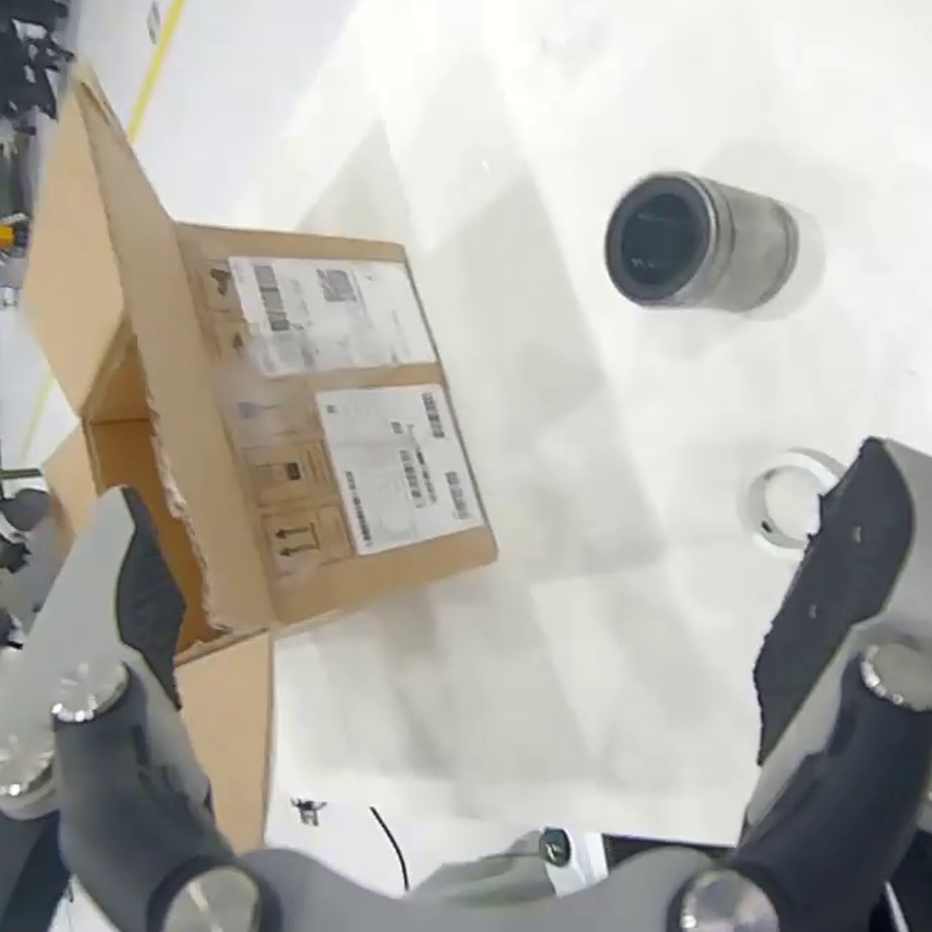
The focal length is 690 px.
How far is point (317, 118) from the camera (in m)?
0.572
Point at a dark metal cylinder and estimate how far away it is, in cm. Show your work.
Position in the image: (706, 241)
Edge pixels: (698, 308), (706, 179)
Apparent span = √((706 - 698)² + (308 - 179)²) = 129 px
Actual span ≈ 4.7 cm
Distance = focal length × actual span / apparent span = 690 × 4.7 / 129 = 25.1 cm
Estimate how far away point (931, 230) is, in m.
0.254
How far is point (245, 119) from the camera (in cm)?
204.9
